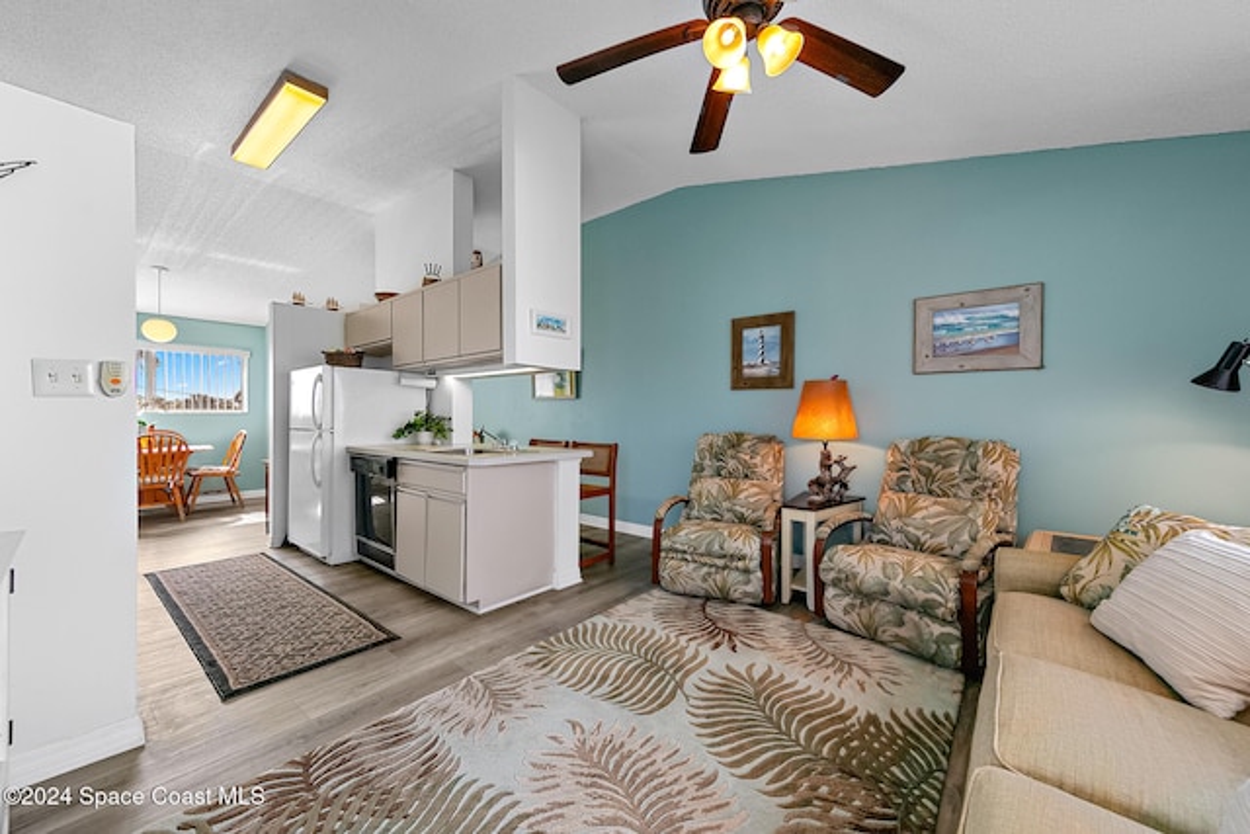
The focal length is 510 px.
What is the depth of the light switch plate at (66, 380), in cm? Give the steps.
Edge pixels: (31, 377), (93, 377)
True size: about 19.6 cm
Size in the image = 93 - 31 = 62 px
Distance = focal length * true size / size in the image = 510 * 19.6 / 62 = 161.2 cm
